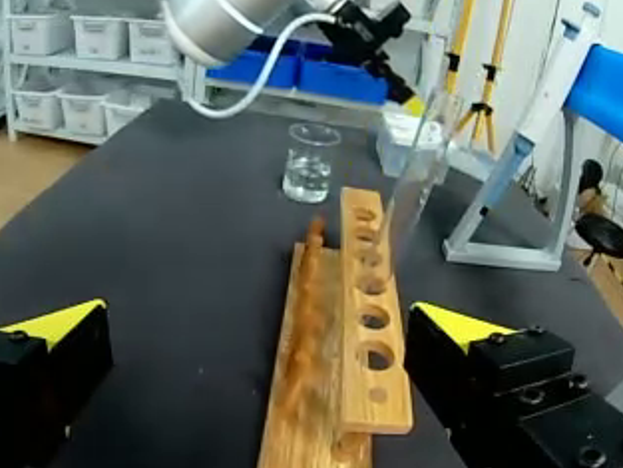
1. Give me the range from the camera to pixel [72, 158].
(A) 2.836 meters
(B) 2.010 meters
(B) 2.010 meters
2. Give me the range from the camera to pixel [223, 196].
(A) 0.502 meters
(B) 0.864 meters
(A) 0.502 meters
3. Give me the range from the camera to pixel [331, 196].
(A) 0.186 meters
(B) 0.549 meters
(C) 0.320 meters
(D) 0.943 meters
(B) 0.549 meters
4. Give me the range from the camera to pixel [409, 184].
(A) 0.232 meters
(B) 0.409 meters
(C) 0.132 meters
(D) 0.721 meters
(A) 0.232 meters
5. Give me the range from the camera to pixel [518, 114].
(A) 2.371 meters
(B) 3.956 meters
(A) 2.371 meters
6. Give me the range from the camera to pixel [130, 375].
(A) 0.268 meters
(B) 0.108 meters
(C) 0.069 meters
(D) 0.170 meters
(A) 0.268 meters
